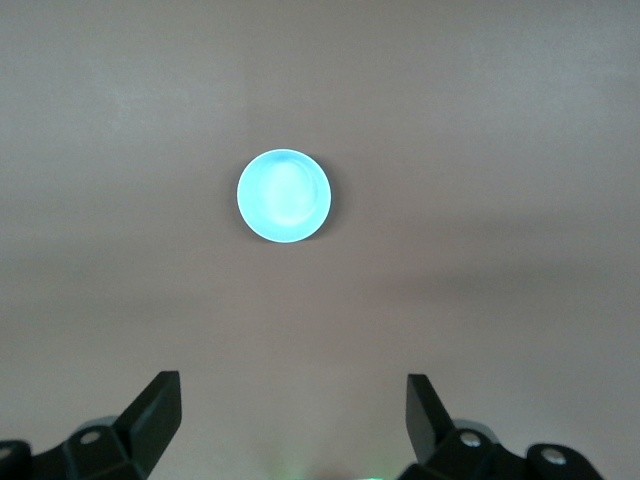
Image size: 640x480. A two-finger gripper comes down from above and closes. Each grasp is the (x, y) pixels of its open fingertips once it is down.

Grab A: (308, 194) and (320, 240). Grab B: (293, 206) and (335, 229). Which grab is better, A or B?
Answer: B

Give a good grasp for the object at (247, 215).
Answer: [[275, 209], [277, 244]]

